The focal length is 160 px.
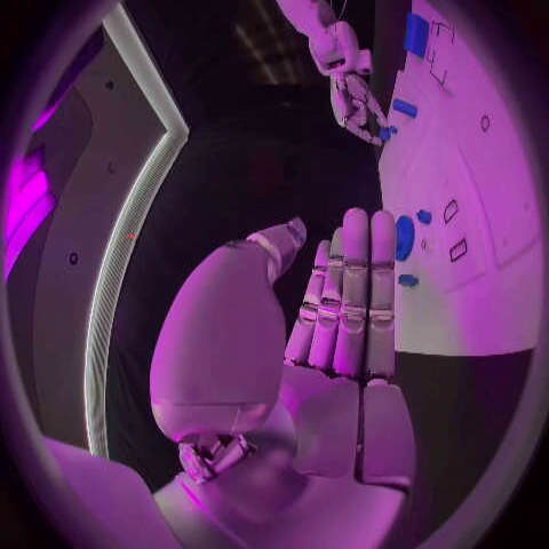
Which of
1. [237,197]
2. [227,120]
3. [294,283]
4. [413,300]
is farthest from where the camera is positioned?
[227,120]

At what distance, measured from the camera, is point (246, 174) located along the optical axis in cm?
90.9

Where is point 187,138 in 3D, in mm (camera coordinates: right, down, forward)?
(-1018, -1218, 1297)

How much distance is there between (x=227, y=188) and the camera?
906 mm

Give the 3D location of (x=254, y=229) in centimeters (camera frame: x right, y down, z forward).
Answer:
(-12.1, -18.8, 78.5)

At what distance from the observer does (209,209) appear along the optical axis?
34.85 inches

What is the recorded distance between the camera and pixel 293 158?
87.5cm

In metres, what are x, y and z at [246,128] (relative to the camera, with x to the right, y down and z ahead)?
(-0.265, -0.992, 1.073)

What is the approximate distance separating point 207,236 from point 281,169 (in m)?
0.549

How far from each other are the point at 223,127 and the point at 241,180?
2.450 feet

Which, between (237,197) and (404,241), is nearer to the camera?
(404,241)

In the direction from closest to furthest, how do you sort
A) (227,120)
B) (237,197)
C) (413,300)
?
(413,300) < (237,197) < (227,120)

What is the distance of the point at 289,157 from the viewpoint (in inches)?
34.73

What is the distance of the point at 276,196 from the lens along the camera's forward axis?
81.9 centimetres

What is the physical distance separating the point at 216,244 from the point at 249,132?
0.843 meters

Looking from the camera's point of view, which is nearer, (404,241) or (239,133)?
(404,241)

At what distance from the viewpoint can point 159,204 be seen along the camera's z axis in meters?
1.037

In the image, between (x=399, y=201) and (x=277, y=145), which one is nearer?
(x=399, y=201)

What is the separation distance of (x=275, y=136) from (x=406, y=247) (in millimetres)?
1125

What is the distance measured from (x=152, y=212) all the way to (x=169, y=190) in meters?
0.214

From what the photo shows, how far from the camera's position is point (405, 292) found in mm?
196

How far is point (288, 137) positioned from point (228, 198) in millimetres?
564

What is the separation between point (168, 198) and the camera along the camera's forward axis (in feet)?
3.365
